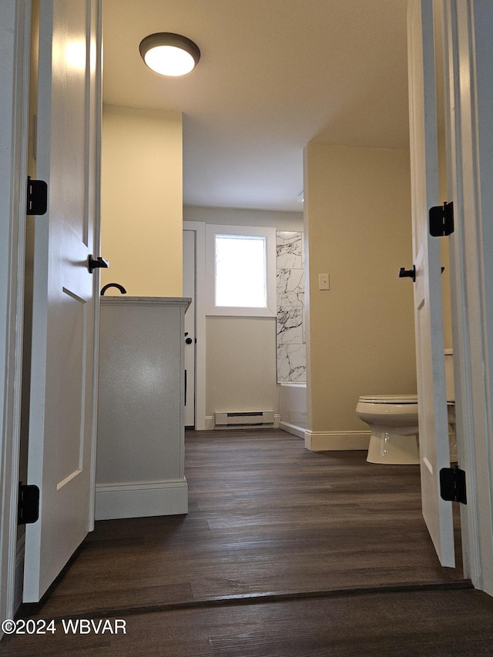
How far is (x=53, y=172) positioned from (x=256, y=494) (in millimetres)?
1709

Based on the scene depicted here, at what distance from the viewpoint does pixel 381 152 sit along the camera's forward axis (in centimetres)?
424

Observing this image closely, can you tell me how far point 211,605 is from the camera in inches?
48.5

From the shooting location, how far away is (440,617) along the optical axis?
46.0 inches

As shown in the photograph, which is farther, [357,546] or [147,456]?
[147,456]

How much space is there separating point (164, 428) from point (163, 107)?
252 cm

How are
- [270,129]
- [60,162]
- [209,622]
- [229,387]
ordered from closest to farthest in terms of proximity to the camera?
[209,622]
[60,162]
[270,129]
[229,387]

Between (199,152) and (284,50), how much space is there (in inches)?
61.0

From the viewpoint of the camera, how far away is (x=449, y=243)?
1.48 metres

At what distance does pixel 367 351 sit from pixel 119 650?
3.27m

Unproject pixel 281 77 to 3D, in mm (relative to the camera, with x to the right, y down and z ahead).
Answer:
(222, -1590, 3252)

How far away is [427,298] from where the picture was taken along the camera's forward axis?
150 cm

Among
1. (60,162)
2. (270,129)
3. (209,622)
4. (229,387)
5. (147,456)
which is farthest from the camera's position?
(229,387)

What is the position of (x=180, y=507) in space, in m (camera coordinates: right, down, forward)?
(-0.27, 0.72, 2.08)

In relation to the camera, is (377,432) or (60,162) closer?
(60,162)

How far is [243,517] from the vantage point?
2.02m

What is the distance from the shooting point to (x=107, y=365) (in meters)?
2.08

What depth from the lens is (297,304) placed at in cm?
585

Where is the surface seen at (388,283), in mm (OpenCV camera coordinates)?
(1144, -366, 4133)

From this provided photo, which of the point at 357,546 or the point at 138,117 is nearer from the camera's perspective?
the point at 357,546

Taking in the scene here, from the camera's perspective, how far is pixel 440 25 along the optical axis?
270cm

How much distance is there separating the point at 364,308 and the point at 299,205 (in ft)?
6.72

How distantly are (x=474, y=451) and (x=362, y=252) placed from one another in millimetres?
2947
